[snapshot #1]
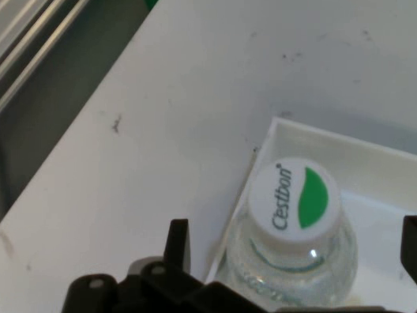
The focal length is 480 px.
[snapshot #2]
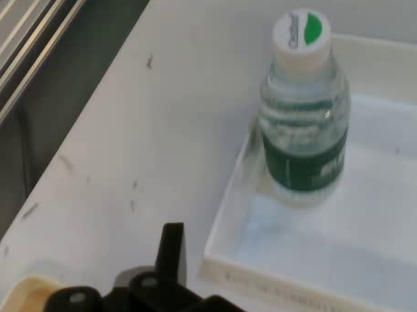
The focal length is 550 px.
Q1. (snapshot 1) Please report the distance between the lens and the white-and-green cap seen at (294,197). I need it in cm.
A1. 16.4

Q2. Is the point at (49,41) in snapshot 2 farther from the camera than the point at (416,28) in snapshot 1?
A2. yes

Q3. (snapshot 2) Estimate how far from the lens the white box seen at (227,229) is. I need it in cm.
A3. 41.0

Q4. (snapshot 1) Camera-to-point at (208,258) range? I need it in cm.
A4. 35.6

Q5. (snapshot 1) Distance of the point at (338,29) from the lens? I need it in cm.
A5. 42.8

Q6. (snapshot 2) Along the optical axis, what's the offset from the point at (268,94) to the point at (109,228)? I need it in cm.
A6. 14.3

